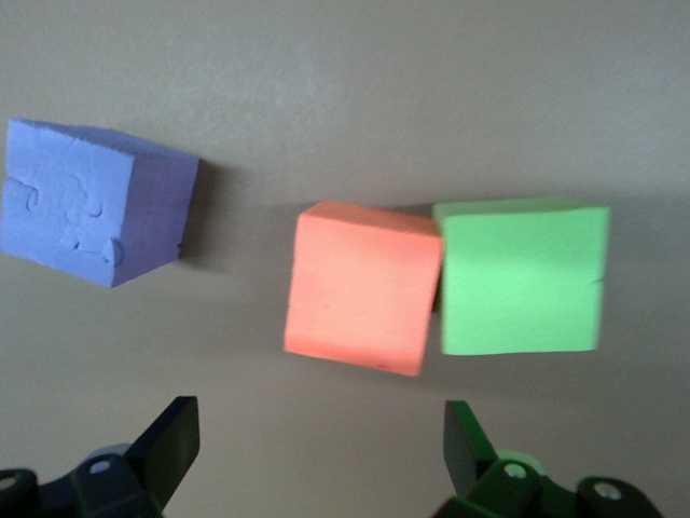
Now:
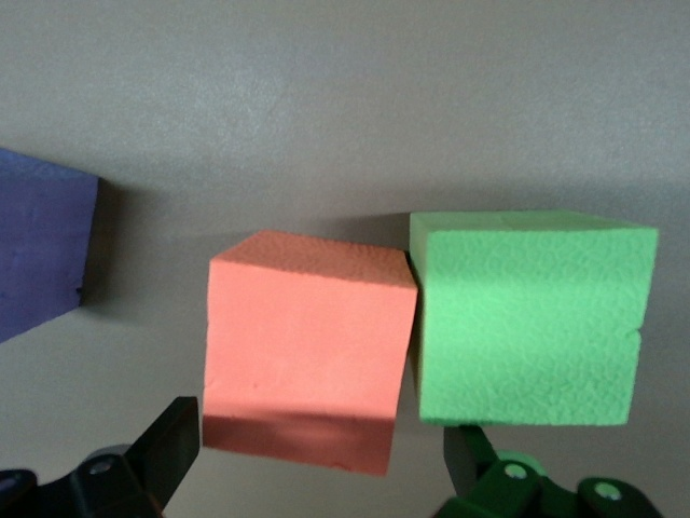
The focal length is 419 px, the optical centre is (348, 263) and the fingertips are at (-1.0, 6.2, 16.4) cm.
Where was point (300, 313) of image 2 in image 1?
[360, 254]
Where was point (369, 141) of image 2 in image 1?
[408, 133]
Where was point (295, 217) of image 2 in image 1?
[349, 192]
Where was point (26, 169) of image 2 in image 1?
[155, 150]
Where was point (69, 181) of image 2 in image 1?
[183, 160]
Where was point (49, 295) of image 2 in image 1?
[164, 246]
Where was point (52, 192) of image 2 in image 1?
[173, 168]
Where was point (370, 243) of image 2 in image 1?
[407, 212]
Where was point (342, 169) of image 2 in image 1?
[387, 155]
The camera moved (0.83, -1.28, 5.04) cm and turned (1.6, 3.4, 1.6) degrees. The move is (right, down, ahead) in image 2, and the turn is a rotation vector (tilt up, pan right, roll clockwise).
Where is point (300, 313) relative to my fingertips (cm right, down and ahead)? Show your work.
Same point in image 1: (360, 254)
Lens distortion: small
With the camera's turn undone = (360, 254) rotated by (-1.6, -3.4, -1.6) degrees = (335, 266)
Disparity in y = 266 - 313 = -47 px
Pixels from centre = 266 - 263 = 3 px
Depth = (focal length × move down - pixels from centre × move ahead) / disparity = (419 × (-1.28) - 3 × 5.04) / (-47) = (-536.32 - 15.12) / (-47) = -551.44 / (-47) = 11.7 cm
Right of the camera = (x - centre x) × depth / focal length = (300 - 348) × 11.7 / 419 = -1.3 cm
Down from the camera = (y - centre y) × depth / focal length = (313 - 263) × 11.7 / 419 = 1.4 cm
From the fingertips = (right, down, depth) - fingertips = (-1.3, 1.4, 11.7) - (-1.0, 6.2, 16.4) = (-0.3, -4.8, -4.7) cm
Between the fingers? no
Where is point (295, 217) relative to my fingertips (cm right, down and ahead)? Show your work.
Same point in image 1: (349, 192)
Lens distortion: small
With the camera's turn undone = (349, 192) rotated by (-1.6, -3.4, -1.6) degrees = (322, 204)
Disparity in x = 322 - 295 = 27 px
Pixels from centre = 322 - 348 = -26 px
Depth = (focal length × move right - pixels from centre × move ahead) / disparity = (419 × 0.83 - (-26) × 5.04) / 27 = (347.77 - (-131.04)) / 27 = 478.81 / 27 = 17.7 cm
Right of the camera = (x - centre x) × depth / focal length = (295 - 348) × 17.7 / 419 = -2.2 cm
Down from the camera = (y - centre y) × depth / focal length = (217 - 263) × 17.7 / 419 = -1.9 cm
From the fingertips = (right, down, depth) - fingertips = (-2.2, -1.9, 17.7) - (-1.0, 6.2, 16.4) = (-1.2, -8.1, 1.3) cm
Between the fingers? no
